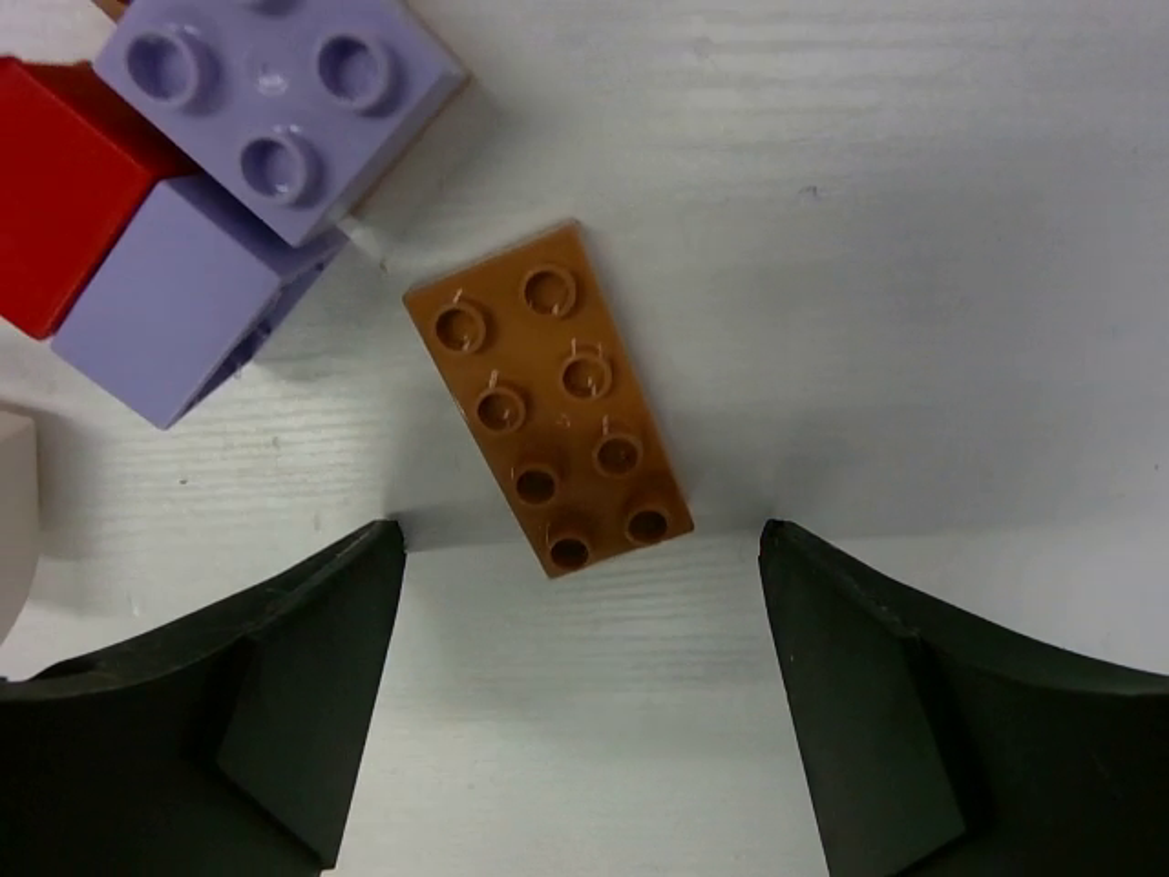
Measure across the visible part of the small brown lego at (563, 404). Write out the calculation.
True size ≈ 3.1 cm
Endpoints: (477, 442), (635, 374)
Size in pixels = √((635 − 477)² + (442 − 374)²) = 172 px
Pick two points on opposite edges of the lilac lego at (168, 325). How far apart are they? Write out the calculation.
True size ≈ 3.3 cm
Endpoints: (117, 396), (250, 214)
Size in pixels = √((250 − 117)² + (396 − 214)²) = 225 px
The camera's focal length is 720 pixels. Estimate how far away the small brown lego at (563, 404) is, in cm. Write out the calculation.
Depth = focal length × true size ÷ size in pixels = 720 × 3.1 ÷ 172 = 13.0 cm
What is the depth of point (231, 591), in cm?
15.5
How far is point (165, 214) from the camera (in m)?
0.091
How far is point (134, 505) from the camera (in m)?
0.146
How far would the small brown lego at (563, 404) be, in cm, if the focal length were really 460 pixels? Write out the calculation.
Depth = focal length × true size ÷ size in pixels = 460 × 3.1 ÷ 172 = 8.3 cm
